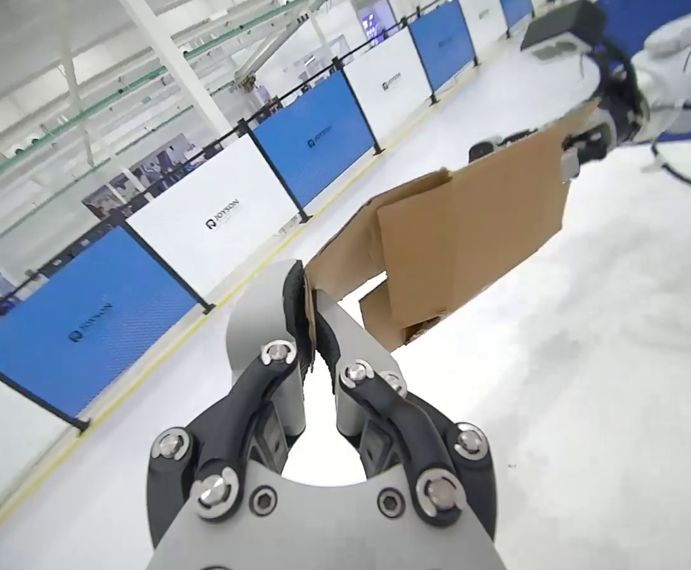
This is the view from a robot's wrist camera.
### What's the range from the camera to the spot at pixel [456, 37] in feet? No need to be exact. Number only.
14

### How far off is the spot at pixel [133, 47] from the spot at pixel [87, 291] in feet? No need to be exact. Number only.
13

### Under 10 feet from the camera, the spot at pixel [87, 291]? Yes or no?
Yes

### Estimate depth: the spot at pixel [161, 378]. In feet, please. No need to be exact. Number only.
7

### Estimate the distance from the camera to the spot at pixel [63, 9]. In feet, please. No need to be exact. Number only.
9

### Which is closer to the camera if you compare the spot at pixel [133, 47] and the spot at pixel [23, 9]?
spot at pixel [23, 9]

